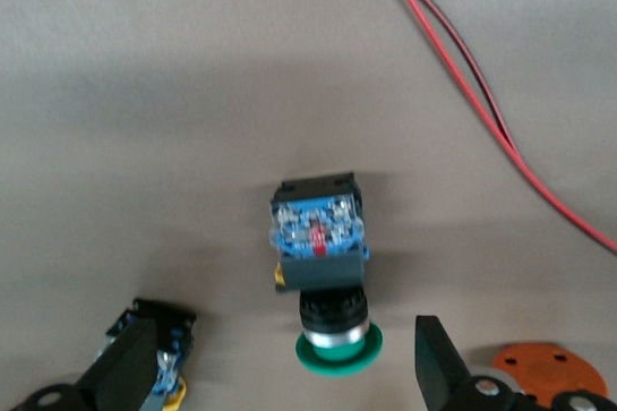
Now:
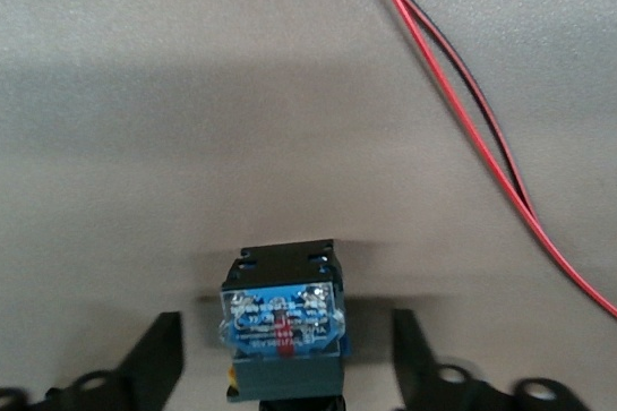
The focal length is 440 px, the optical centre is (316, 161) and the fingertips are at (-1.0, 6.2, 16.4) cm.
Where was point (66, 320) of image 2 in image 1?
[145, 242]
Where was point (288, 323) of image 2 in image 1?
[321, 229]
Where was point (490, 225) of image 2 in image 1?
[480, 158]
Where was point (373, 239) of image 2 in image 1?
[385, 171]
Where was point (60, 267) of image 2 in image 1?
[140, 200]
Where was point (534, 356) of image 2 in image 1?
[520, 265]
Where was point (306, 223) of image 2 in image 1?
[332, 160]
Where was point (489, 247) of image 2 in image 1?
[479, 175]
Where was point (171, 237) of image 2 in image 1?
[226, 176]
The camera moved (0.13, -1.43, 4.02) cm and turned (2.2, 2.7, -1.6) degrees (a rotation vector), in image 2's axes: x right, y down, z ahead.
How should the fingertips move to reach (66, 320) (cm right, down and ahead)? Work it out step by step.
Match in image 1: (145, 242)
Lens distortion: small
Without the rotation = (145, 242) rotated by (-2.2, -2.7, 1.6) degrees = (117, 256)
Parallax in y = 256 - 320 = -64 px
Pixels from centre = 256 - 161 = 95 px
Depth = (focal length × move down - pixels from centre × move ahead) / parallax = (440 × (-1.43) - 95 × 4.02) / (-64) = (-629.2 - 381.9) / (-64) = -1011.1 / (-64) = 15.8 cm
Right of the camera ≈ -9.1 cm
Down from the camera ≈ 5.8 cm
Offset = (right, down, depth) - fingertips = (-9.1, 5.8, 15.8) - (-1.0, 6.2, 16.4) = (-8.1, -0.4, -0.6) cm
Would the fingertips close on that exact spot? no
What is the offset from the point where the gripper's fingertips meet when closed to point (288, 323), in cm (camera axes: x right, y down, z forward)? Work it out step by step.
Match in image 1: (321, 229)
Lens distortion: small
Without the rotation = (321, 229) rotated by (-2.2, -2.7, 1.6) degrees = (298, 246)
Parallax in y = 246 - 323 = -77 px
Pixels from centre = 246 - 161 = 85 px
Depth = (focal length × move down - pixels from centre × move ahead) / parallax = (440 × (-1.43) - 85 × 4.02) / (-77) = (-629.2 - 341.7) / (-77) = -970.9 / (-77) = 12.6 cm
Right of the camera = (x - centre x) × depth / focal length = (288 - 316) × 12.6 / 440 = -0.8 cm
Down from the camera = (y - centre y) × depth / focal length = (323 - 161) × 12.6 / 440 = 4.6 cm
Offset = (right, down, depth) - fingertips = (-0.8, 4.6, 12.6) - (-1.0, 6.2, 16.4) = (0.2, -1.6, -3.8) cm
Would the fingertips close on that exact spot? no
